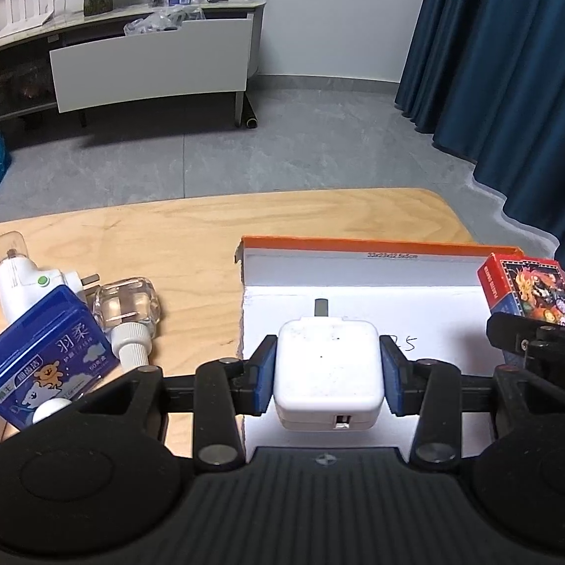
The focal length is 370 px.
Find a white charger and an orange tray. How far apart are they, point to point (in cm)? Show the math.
White charger: at (329, 380), depth ≈ 12.2 cm
Orange tray: at (380, 247), depth ≈ 26.9 cm
Offset across the image ≈ 6.3 cm
Depth offset = 26.9 − 12.2 = 14.7 cm
Distance = √(offset across the image² + depth offset²) = √(6.3² + 14.7²) = 16.0 cm
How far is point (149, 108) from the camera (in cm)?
124.0
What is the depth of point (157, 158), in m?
1.036
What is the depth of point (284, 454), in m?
0.060
